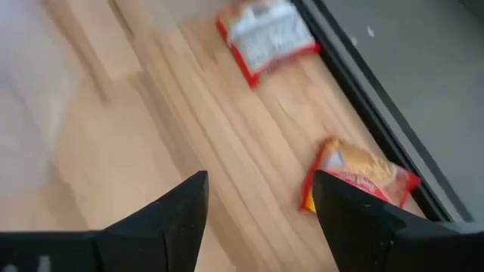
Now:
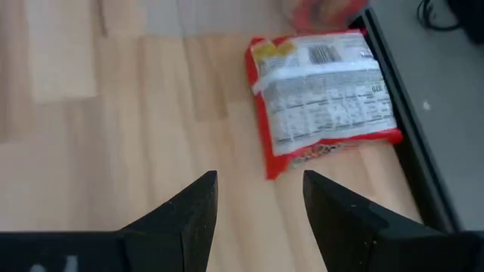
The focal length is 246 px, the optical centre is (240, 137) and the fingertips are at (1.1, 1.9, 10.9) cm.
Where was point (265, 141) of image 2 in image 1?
[243, 69]
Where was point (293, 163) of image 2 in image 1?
[261, 77]
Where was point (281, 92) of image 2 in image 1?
[243, 37]
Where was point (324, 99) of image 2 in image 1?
[267, 35]
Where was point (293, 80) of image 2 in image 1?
[247, 29]
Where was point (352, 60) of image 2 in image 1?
[278, 9]
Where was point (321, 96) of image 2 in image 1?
[266, 34]
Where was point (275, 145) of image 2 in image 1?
[249, 68]
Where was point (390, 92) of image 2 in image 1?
[307, 23]
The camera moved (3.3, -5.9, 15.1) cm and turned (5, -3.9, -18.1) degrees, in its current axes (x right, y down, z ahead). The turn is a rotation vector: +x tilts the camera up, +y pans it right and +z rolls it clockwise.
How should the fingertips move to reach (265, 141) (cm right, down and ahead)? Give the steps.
Match in image 1: (243, 69)
Lens distortion: small
Corrected for the turn = (243, 69) rotated by (-5, 3.9, 18.1) degrees = (277, 98)
Parallax in y = 98 - 141 = -43 px
Pixels from centre = 98 - 137 = -39 px
Depth = (focal length · move down - pixels from centre · move ahead) / parallax = (246 · (-5.9) - (-39) · 15.1) / (-43) = (-1451.4 - (-588.9)) / (-43) = -862.5 / (-43) = 20.1 cm
Right of the camera = (x - centre x) · depth / focal length = (265 - 240) · 20.1 / 246 = 2.0 cm
Down from the camera = (y - centre y) · depth / focal length = (141 - 137) · 20.1 / 246 = 0.3 cm
Offset = (right, down, depth) - fingertips = (2.0, 0.3, 20.1) - (1.1, 1.9, 10.9) = (0.9, -1.6, 9.2) cm
Between the fingers? no
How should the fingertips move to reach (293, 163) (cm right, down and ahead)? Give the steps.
Match in image 1: (261, 77)
Lens distortion: small
Corrected for the turn = (261, 77) rotated by (-5, 3.9, 18.1) degrees = (291, 110)
Parallax in y = 110 - 163 = -53 px
Pixels from centre = 110 - 137 = -27 px
Depth = (focal length · move down - pixels from centre · move ahead) / parallax = (246 · (-5.9) - (-27) · 15.1) / (-53) = (-1451.4 - (-407.7)) / (-53) = -1043.7 / (-53) = 19.7 cm
Right of the camera = (x - centre x) · depth / focal length = (293 - 240) · 19.7 / 246 = 4.2 cm
Down from the camera = (y - centre y) · depth / focal length = (163 - 137) · 19.7 / 246 = 2.1 cm
Offset = (right, down, depth) - fingertips = (4.2, 2.1, 19.7) - (1.1, 1.9, 10.9) = (3.1, 0.2, 8.8) cm
Between the fingers? no
